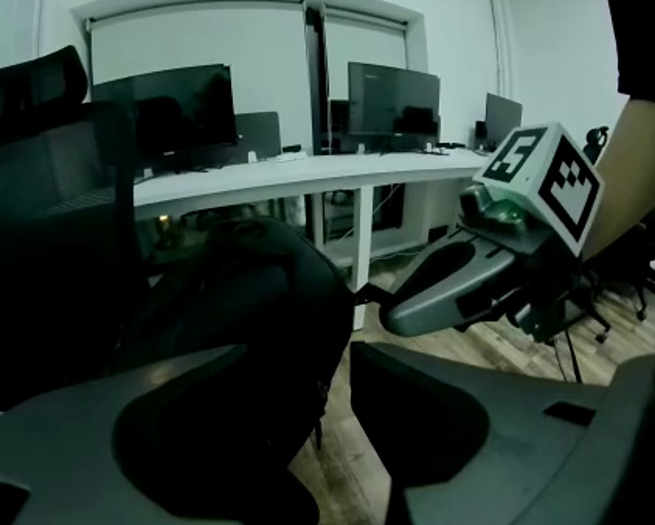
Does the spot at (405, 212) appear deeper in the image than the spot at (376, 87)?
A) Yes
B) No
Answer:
A
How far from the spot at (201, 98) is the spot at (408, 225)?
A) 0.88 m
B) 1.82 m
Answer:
B
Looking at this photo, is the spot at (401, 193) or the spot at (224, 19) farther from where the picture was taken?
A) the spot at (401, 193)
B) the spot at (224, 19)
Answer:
A
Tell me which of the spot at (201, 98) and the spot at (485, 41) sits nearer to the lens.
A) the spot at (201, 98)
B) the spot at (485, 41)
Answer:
A
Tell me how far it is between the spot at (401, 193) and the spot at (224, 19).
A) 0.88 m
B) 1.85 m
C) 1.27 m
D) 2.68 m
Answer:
B
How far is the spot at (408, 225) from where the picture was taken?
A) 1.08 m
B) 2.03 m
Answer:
B
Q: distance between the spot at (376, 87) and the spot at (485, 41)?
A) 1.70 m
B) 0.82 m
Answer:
A
